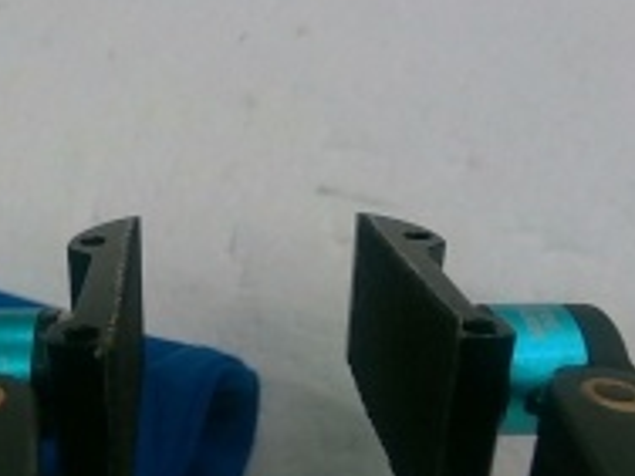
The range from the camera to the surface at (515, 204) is 13.4 cm.
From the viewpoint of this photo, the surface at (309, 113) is 14.8 cm away.
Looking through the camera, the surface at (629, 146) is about 14.0 cm away.
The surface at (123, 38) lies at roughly 16.4 cm from the camera.
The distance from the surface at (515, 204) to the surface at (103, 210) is 7.4 cm.
